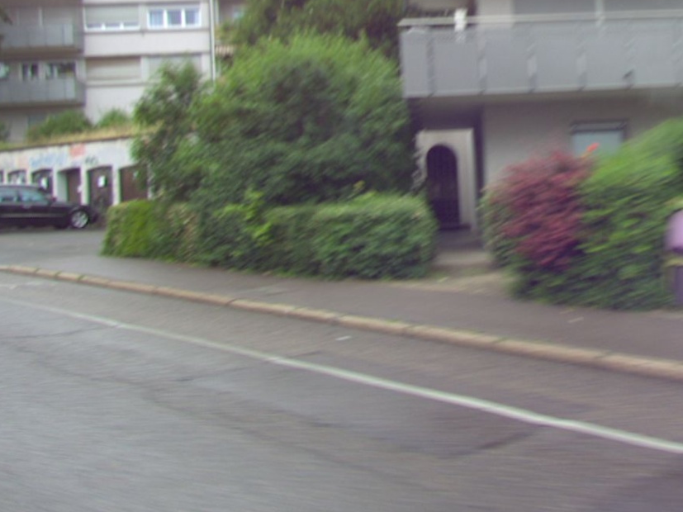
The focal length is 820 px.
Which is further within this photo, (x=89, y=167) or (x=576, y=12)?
(x=89, y=167)

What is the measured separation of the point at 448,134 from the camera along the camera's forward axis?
62.4ft

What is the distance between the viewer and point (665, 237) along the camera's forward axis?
8.78 meters

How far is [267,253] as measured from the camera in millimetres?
13737

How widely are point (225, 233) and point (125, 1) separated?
36.3 m

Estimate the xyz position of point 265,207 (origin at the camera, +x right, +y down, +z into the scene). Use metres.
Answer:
(-1.20, -0.78, 14.05)

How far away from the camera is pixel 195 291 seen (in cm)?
1261

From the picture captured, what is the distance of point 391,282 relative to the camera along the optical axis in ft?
40.5

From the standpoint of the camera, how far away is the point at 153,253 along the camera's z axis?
659 inches

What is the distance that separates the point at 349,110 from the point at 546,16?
4.20 metres

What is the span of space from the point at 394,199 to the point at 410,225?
3012mm

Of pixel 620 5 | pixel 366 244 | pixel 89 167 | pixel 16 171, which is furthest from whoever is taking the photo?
pixel 16 171

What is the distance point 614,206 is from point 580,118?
647cm

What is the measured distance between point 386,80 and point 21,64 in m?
37.8

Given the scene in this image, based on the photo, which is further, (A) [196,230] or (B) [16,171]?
(B) [16,171]

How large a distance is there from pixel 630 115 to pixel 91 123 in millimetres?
37545

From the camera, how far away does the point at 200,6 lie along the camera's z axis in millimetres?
46380

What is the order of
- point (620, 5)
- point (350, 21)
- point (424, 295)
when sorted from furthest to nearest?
1. point (350, 21)
2. point (620, 5)
3. point (424, 295)

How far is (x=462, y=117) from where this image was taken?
1628 cm

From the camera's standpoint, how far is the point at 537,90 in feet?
44.6

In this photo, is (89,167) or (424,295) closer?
(424,295)

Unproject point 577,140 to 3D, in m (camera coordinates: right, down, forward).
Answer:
(4.52, -2.13, 15.28)

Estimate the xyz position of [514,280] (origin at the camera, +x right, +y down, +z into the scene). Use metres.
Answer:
(2.08, 0.30, 9.82)
